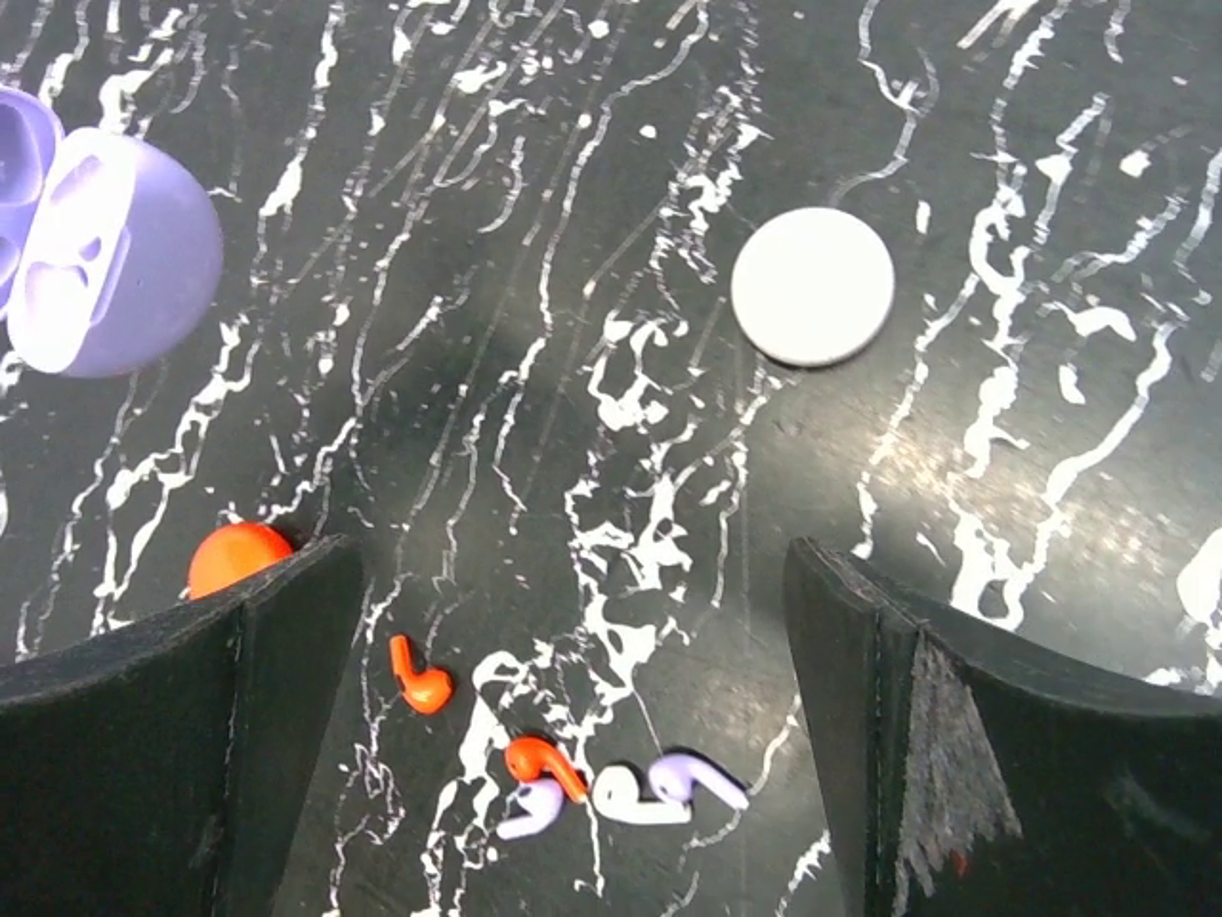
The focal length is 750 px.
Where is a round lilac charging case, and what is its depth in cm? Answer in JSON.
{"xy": [117, 277], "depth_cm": 14.2}
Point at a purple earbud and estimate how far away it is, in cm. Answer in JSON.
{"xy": [676, 772], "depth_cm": 24.8}
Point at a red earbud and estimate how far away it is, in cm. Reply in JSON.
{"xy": [531, 759], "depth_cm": 26.4}
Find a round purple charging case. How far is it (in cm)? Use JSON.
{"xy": [31, 132], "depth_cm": 13.8}
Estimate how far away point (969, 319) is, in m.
0.23
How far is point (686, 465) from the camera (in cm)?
26.1
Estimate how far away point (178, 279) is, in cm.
15.2
